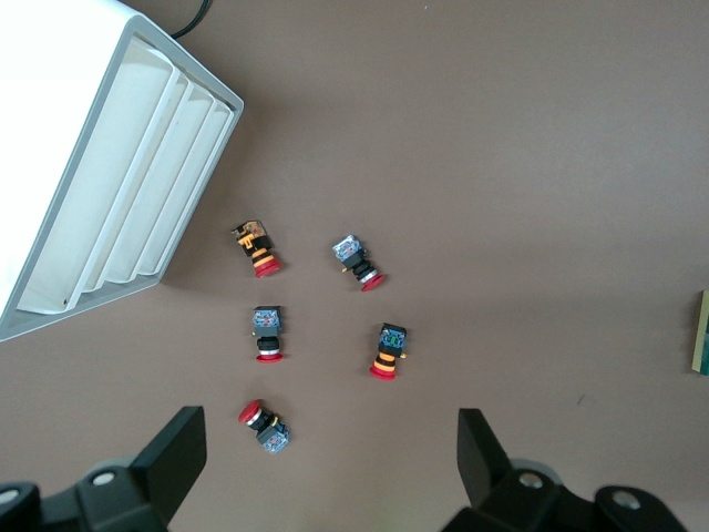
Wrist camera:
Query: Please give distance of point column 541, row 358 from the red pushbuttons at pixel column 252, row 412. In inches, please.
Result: 17.0 inches
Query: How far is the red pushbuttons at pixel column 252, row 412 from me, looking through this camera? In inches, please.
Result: 24.5 inches
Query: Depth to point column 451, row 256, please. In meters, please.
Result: 0.612 meters
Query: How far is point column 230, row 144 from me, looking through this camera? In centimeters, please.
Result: 59.2 centimeters
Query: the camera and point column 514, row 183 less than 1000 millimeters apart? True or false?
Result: true
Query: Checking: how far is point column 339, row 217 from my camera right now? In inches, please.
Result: 23.8 inches
